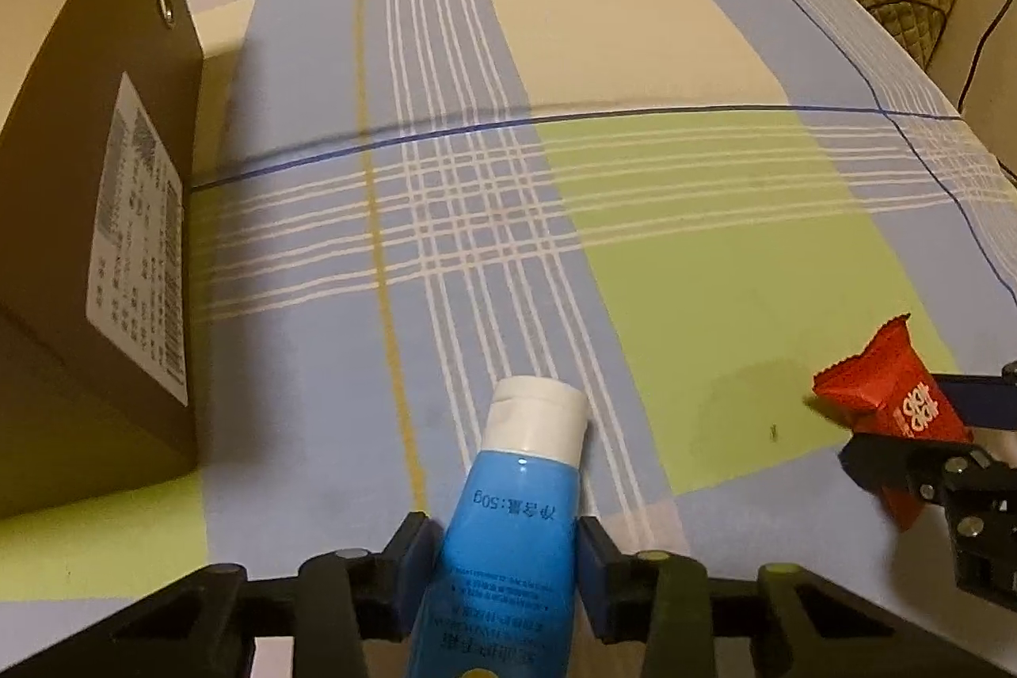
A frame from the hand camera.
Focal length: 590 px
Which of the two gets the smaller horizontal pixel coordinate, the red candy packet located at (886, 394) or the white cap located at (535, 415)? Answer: the white cap
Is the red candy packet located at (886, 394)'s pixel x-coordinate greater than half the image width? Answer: yes
